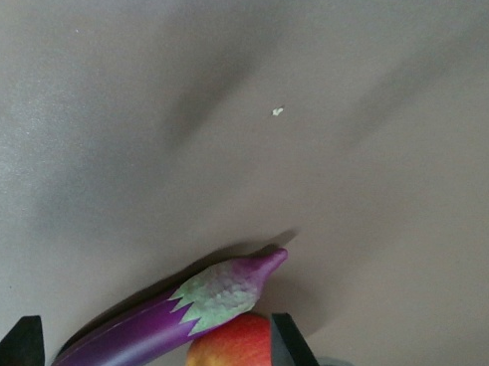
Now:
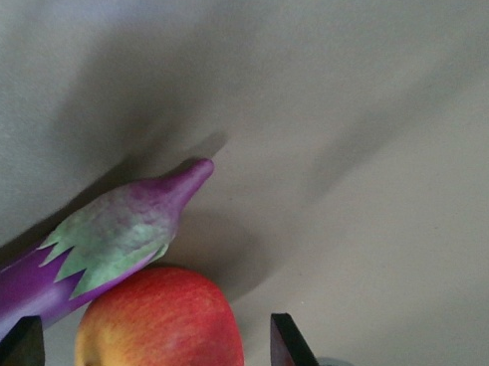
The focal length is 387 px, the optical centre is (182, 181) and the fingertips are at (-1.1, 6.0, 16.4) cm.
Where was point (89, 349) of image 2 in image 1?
out of view
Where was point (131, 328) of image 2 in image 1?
[230, 359]
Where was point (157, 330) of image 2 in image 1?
[246, 361]
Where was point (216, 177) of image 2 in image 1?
[288, 258]
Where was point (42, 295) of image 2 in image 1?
[169, 331]
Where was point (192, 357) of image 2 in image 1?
out of view
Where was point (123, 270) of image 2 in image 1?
[225, 319]
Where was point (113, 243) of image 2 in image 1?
[220, 302]
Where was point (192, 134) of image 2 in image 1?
[272, 230]
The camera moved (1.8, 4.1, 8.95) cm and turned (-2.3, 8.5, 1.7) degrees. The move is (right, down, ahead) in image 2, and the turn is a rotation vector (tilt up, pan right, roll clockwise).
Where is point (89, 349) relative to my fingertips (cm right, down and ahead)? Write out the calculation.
In image 1: out of view, so can't triangulate
Depth by eye ≈ 16.6 cm
Right of the camera = (x - centre x) * depth / focal length = (89 - 182) * 16.6 / 387 = -4.0 cm
Down from the camera = (y - centre y) * depth / focal length = (349 - 181) * 16.6 / 387 = 7.2 cm
From the fingertips = (right, down, depth) - fingertips = (-4.0, 7.2, 16.6) - (-1.1, 6.0, 16.4) = (-2.9, 1.2, 0.2) cm
Between the fingers? maybe
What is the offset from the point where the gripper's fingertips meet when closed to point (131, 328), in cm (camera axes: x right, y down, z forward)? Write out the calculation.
In image 1: (230, 359)
Lens distortion: small
Without the rotation = (230, 359) rotated by (2.3, -8.5, -1.7) degrees = (177, 339)
Disparity in x = 177 - 131 = 46 px
Pixels from centre = 177 - 182 = -5 px
Depth = (focal length * move right - pixels from centre * move ahead) / disparity = (387 * 1.8 - (-5) * 8.95) / 46 = (696.6 - (-44.75)) / 46 = 741.35 / 46 = 16.1 cm
Right of the camera = (x - centre x) * depth / focal length = (131 - 182) * 16.1 / 387 = -2.1 cm
Down from the camera = (y - centre y) * depth / focal length = (328 - 181) * 16.1 / 387 = 6.1 cm
From the fingertips = (right, down, depth) - fingertips = (-2.1, 6.1, 16.1) - (-1.1, 6.0, 16.4) = (-1.0, 0.1, -0.3) cm
Between the fingers? yes
